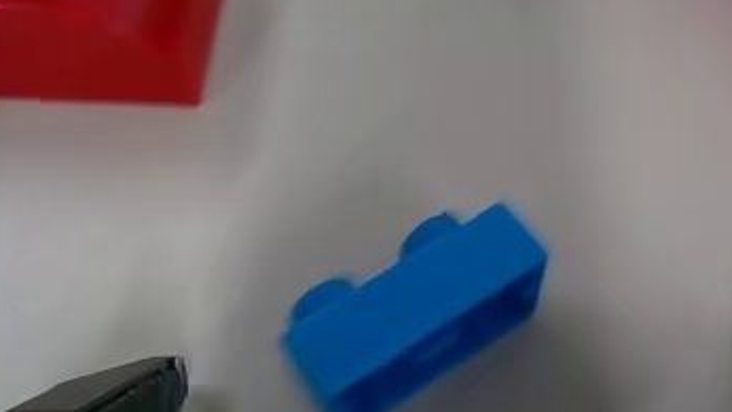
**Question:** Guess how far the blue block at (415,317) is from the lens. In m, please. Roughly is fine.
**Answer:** 0.09 meters.

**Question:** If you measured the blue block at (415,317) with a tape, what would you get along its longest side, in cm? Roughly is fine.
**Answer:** 3 centimeters.

